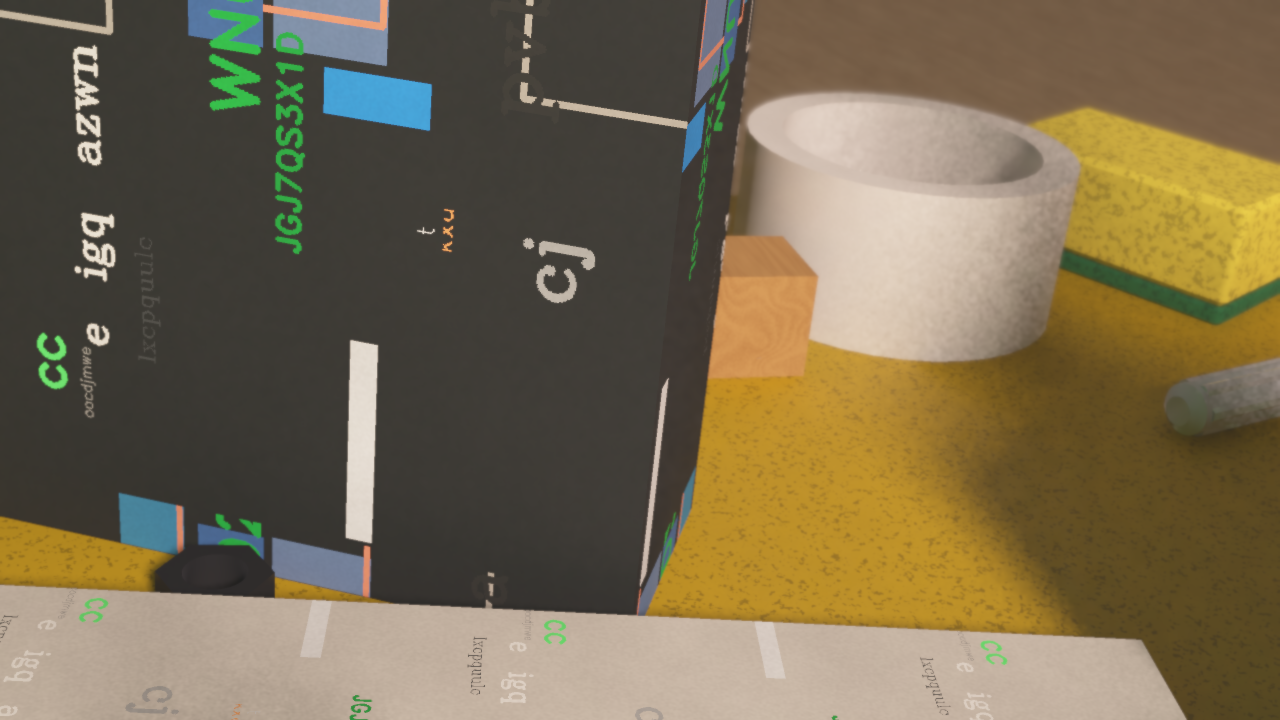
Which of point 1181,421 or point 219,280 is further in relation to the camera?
point 1181,421

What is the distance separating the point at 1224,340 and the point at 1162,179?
0.05 m

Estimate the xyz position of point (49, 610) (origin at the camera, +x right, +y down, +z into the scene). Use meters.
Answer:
(-0.103, 0.044, 0.288)

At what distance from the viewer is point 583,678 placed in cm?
28.5

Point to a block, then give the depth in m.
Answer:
(762, 309), 0.430 m

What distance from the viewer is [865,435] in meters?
0.41

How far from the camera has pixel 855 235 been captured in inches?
17.62

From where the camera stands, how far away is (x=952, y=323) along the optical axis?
45.5 cm

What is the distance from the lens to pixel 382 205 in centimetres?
29.3

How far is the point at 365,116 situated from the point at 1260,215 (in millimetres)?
312

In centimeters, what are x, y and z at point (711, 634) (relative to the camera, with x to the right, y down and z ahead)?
(1.3, 5.0, 30.1)

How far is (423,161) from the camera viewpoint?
287 mm

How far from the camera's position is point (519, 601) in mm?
319

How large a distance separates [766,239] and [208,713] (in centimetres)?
23.0

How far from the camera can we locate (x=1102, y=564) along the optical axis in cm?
36.8

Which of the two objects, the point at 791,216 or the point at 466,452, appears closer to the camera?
the point at 466,452

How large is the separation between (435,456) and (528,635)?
0.04m
